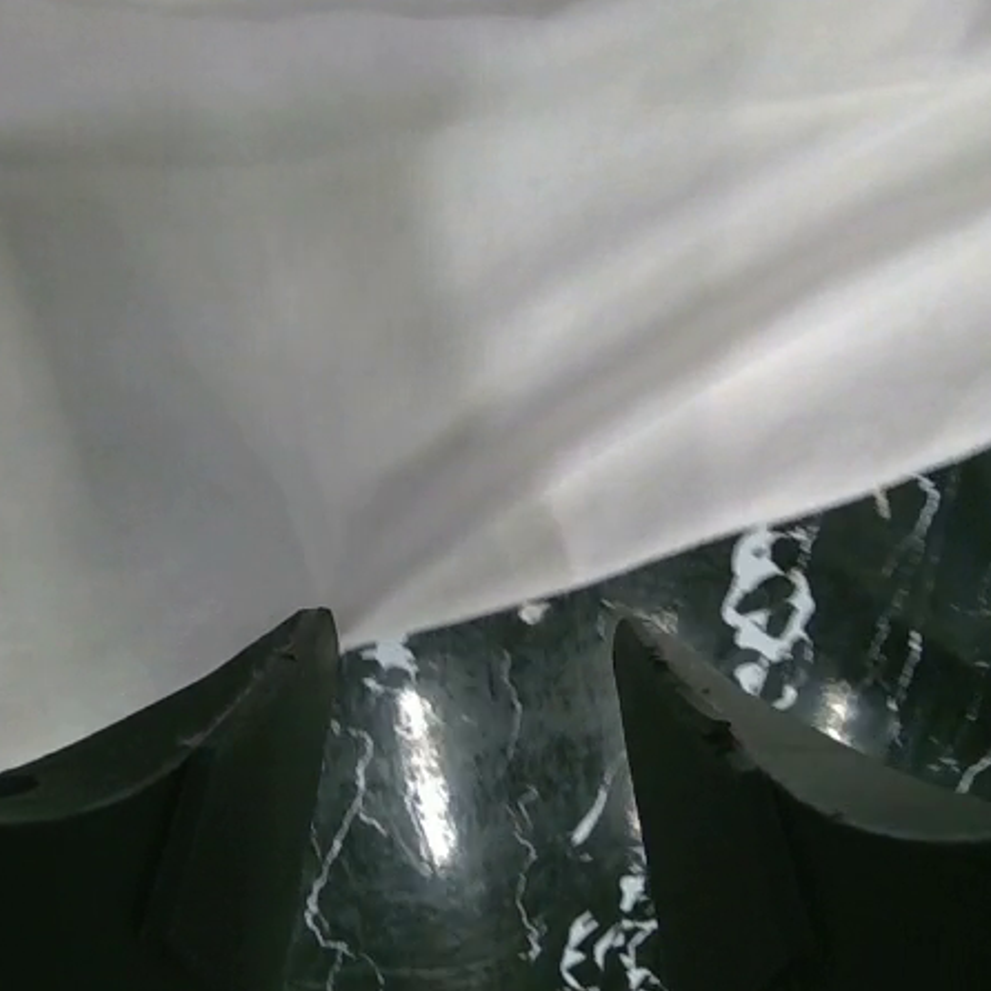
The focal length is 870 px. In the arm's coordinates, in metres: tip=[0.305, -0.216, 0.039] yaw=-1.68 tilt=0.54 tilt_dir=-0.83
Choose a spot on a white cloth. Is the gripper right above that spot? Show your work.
White cloth: pixel (207, 307)
Going straight down, the gripper lands at: (427, 568)
Offset right in the image ≈ -0.035 m
Offset up in the image ≈ 0.054 m
Image right, in the arm's axes = (cos(yaw), sin(yaw)) = (cos(-1.68), sin(-1.68)) = (-0.109, -0.994)
Image up, in the arm's axes = (-sin(yaw), cos(yaw)) = (0.994, -0.109)
Move = offset right · image right + offset up · image up = -0.035 · (-0.109, -0.994) + 0.054 · (0.994, -0.109) = (0.057, 0.029) m
Goal = tip + move = (0.305, -0.216) + (0.057, 0.029) = (0.362, -0.187) m
Distance to move = √(0.057² + 0.029²) = 0.064 m
Lined up (within 0.02 m)? 0.064 ≥ 0.02, so no
